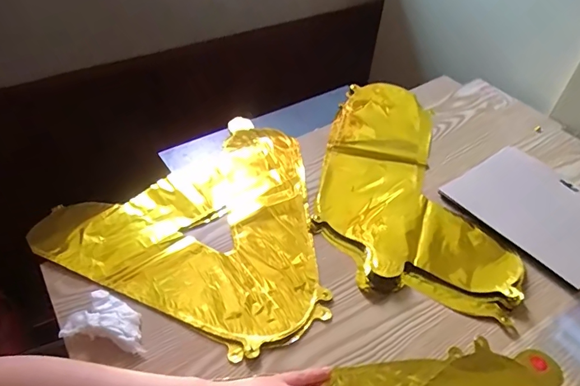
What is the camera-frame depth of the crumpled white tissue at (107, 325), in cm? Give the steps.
Edges: (59, 331), (145, 351)
Physical size parallel to the image plane ≈ 9.4 cm
Size in the image = √((145 - 59)² + (351 - 331)²) = 88 px
Focal length ≈ 440 px
Depth = focal length · physical size / size in the image = 440 · 9.4 / 88 = 47.0 cm
